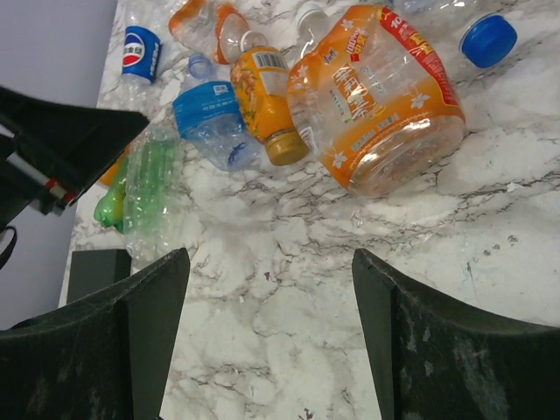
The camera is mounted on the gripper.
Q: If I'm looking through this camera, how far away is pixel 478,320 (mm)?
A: 71 millimetres
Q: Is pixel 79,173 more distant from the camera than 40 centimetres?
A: no
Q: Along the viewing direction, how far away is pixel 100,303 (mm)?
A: 89 millimetres
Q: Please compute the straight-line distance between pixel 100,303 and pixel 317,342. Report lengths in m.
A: 0.26 metres
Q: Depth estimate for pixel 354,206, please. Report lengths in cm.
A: 32 centimetres
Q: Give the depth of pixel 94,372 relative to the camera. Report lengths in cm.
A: 8 centimetres
